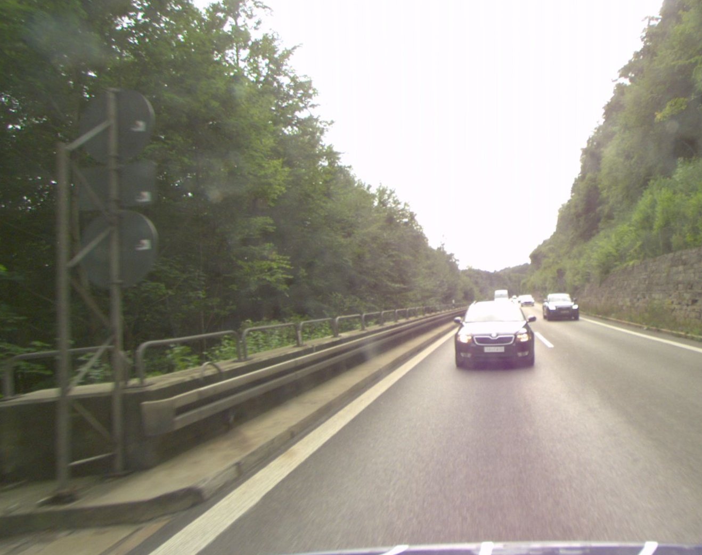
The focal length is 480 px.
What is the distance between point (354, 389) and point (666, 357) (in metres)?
7.78

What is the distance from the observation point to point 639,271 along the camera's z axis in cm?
2343

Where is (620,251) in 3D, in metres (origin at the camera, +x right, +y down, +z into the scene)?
(18.42, -1.90, 29.94)

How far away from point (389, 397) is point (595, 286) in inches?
1306

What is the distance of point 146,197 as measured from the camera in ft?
17.0

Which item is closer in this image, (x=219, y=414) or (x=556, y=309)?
(x=219, y=414)

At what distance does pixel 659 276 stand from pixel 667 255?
1.16 meters

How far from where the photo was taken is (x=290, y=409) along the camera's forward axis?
299 inches

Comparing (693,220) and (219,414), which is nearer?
(219,414)

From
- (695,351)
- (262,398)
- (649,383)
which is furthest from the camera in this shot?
(695,351)

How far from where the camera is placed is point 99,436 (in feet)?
16.2

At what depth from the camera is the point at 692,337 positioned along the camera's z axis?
505 inches

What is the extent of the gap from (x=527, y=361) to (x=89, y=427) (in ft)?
29.8

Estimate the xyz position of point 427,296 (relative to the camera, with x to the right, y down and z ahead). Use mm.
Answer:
(10149, 2437, 62079)

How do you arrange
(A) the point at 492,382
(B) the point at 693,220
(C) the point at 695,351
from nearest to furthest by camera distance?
(A) the point at 492,382 → (C) the point at 695,351 → (B) the point at 693,220

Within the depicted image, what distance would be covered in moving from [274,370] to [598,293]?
3286 cm

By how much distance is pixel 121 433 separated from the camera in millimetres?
4845

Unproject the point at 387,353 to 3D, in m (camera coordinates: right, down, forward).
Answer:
(1.10, 2.11, 13.58)

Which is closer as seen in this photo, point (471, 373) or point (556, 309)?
point (471, 373)

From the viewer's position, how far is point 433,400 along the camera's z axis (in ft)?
25.6

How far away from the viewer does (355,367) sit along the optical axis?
1085 centimetres

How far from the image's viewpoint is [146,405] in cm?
502

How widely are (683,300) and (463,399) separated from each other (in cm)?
1267
